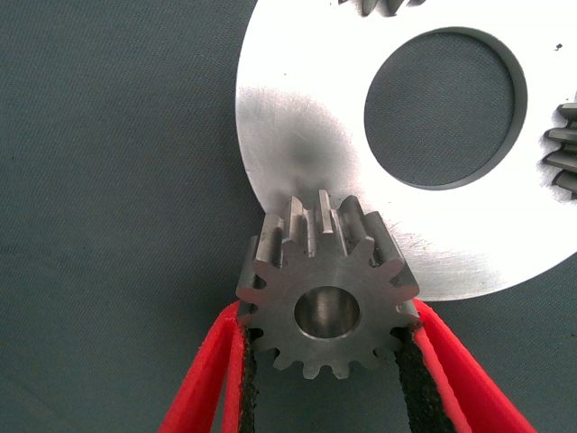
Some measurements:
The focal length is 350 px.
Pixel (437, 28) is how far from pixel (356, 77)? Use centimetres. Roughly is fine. About 3 centimetres
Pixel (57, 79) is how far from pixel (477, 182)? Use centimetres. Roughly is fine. About 16 centimetres
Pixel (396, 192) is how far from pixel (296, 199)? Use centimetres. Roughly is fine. About 4 centimetres
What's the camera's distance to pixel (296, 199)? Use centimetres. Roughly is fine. About 10 centimetres
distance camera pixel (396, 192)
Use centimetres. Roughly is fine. About 12 centimetres
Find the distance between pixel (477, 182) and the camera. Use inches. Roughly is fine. About 5 inches
